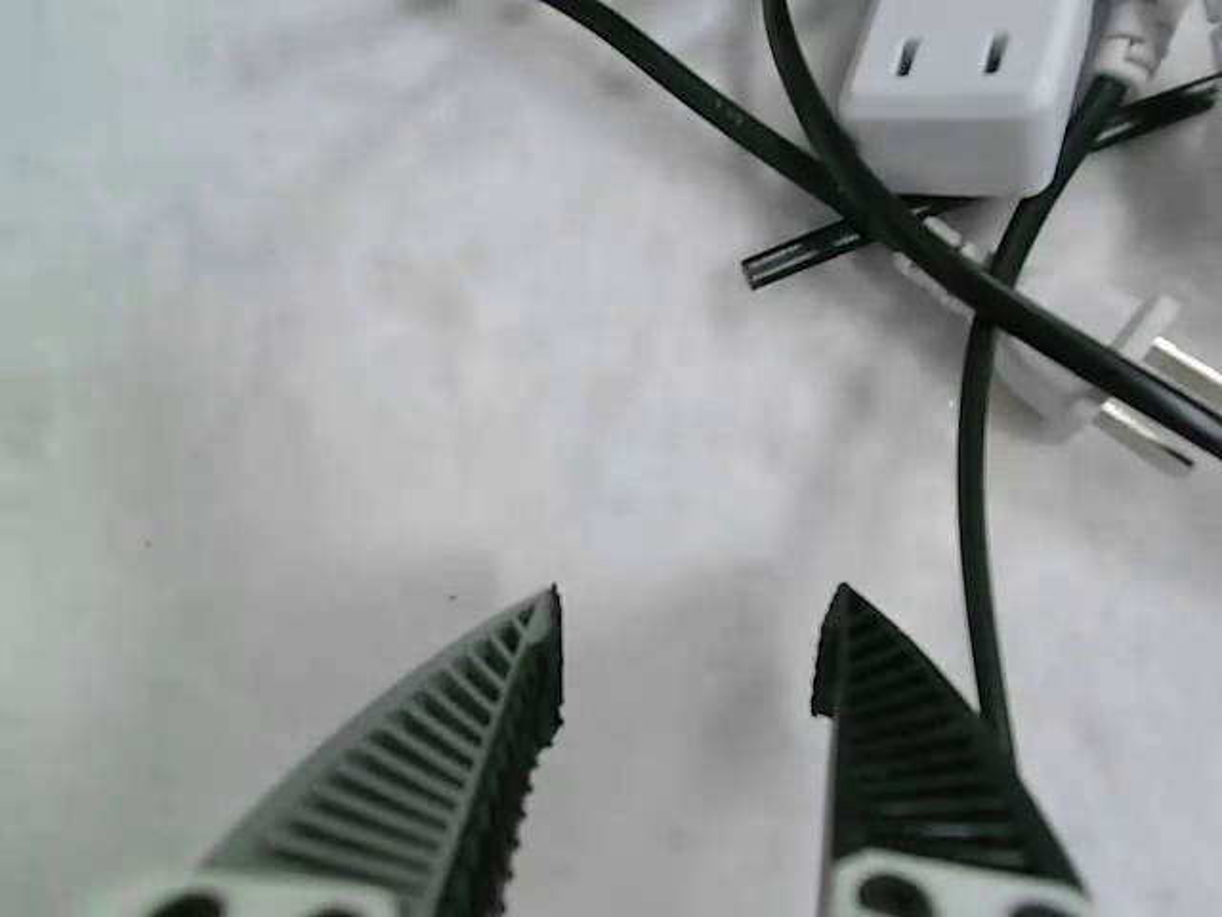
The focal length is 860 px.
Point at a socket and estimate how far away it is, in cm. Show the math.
Location: (955, 86)
Endpoints: (837, 99), (1074, 99)
Apparent size = 1074 - 837 = 237 px
Actual size ≈ 3.2 cm
Distance = focal length · actual size / apparent size = 860 · 3.2 / 237 = 11.6 cm
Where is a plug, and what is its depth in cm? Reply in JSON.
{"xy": [1043, 386], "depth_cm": 12.2}
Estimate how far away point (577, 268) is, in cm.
13.8
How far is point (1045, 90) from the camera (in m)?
0.116
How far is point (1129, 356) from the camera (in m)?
0.119
